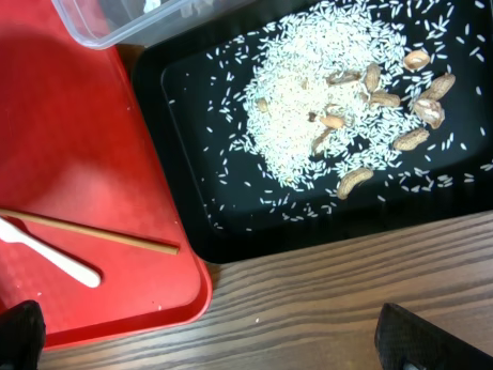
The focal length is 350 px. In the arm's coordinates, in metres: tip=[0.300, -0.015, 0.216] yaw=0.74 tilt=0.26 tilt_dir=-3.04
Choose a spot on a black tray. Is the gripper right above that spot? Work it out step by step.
Black tray: pixel (190, 139)
Where the gripper would land: (265, 165)
Gap right in the image ≈ -0.068 m
Gap up in the image ≈ 0.020 m
Image right, in the arm's axes = (cos(yaw), sin(yaw)) = (cos(0.74), sin(0.74)) = (0.738, 0.674)
Image up, in the arm's axes = (-sin(yaw), cos(yaw)) = (-0.674, 0.738)
Move = gap right * image right + gap up * image up = -0.068 * (0.738, 0.674) + 0.020 * (-0.674, 0.738) = (-0.064, -0.031) m
Goal = tip + move = (0.300, -0.015) + (-0.064, -0.031) = (0.236, -0.046) m
Distance to move = sqrt((-0.064)^2 + (-0.031)^2) = 0.071 m
Lined up (within 0.02 m)? 0.071 >= 0.02, so no
